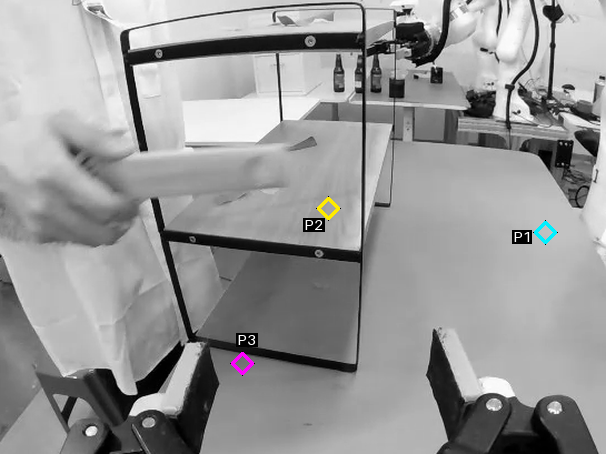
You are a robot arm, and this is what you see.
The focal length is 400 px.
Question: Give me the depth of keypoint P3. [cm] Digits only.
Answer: 44.4

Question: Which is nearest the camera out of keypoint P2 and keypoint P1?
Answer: keypoint P2

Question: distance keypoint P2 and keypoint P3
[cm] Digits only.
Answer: 20.2

